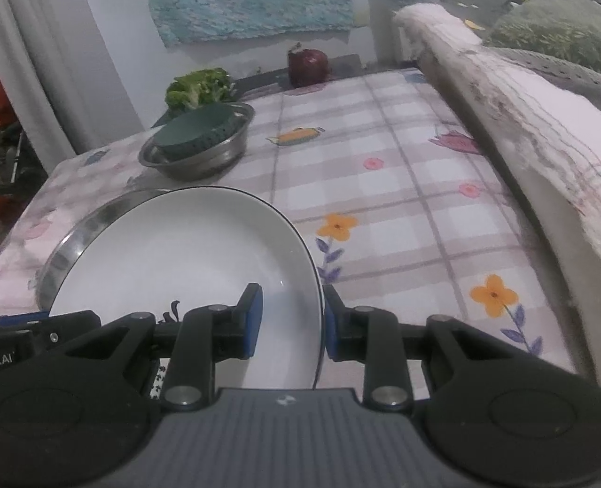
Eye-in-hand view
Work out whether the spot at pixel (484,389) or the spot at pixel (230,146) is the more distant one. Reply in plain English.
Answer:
Comparing how far the spot at pixel (484,389) and the spot at pixel (230,146) are from the camera, the farther is the spot at pixel (230,146).
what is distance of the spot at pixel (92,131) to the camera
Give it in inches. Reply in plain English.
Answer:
Relative to the camera, the spot at pixel (92,131) sits at a depth of 62.0 inches.
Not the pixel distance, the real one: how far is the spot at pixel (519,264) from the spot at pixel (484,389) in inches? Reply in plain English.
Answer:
The spot at pixel (484,389) lies at a distance from the spot at pixel (519,264) of about 8.7 inches.
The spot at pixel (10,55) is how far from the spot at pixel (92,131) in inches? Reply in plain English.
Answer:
The spot at pixel (92,131) and the spot at pixel (10,55) are 25.6 inches apart.
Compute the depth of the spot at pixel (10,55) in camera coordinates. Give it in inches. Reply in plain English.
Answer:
In camera coordinates, the spot at pixel (10,55) has a depth of 41.9 inches.
